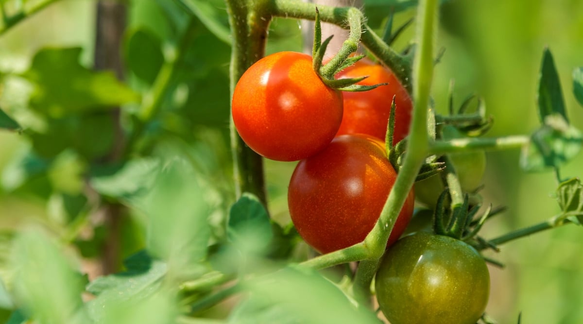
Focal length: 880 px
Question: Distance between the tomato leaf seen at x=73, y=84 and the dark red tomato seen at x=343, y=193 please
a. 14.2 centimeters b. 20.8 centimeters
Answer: a

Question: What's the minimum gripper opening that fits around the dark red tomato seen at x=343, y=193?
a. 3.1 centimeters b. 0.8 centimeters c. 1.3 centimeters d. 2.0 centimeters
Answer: a

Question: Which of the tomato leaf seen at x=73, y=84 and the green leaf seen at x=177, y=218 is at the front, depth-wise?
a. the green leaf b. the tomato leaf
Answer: a

